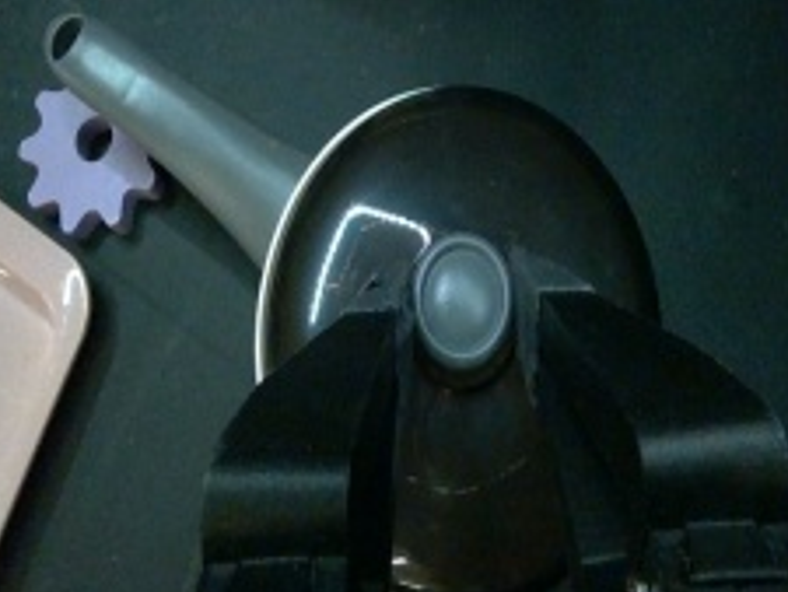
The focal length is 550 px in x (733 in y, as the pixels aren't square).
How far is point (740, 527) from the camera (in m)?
0.07
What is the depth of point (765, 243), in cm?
19.3
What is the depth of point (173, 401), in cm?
17.7
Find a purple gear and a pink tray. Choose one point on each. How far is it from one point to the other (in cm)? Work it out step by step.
Purple gear: pixel (89, 173), depth ≈ 18.8 cm
Pink tray: pixel (36, 296), depth ≈ 17.8 cm
Gap across the image ≈ 3.3 cm
Depth gap = 18.8 - 17.8 = 1.0 cm
Distance = sqrt(gap across the image^2 + depth gap^2) = sqrt(3.3^2 + 1.0^2) = 3.4 cm
